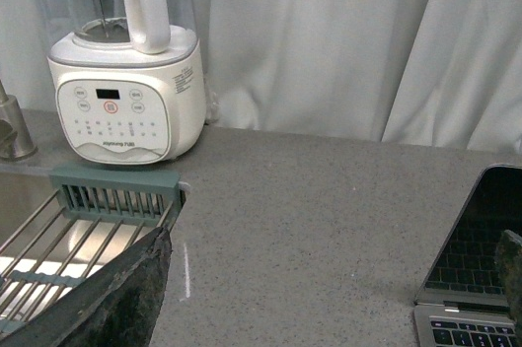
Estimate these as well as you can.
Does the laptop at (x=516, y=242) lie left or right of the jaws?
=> right
